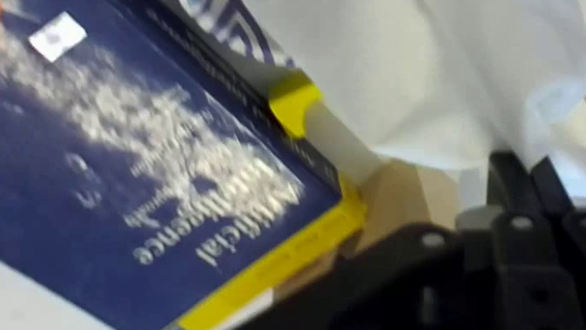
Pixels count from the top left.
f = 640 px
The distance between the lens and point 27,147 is 38.9 cm.
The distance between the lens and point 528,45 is 14.6 cm.
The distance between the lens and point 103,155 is 39.1 cm.
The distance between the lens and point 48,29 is 35.4 cm.
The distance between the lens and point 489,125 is 15.5 cm.
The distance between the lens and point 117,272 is 43.4 cm.
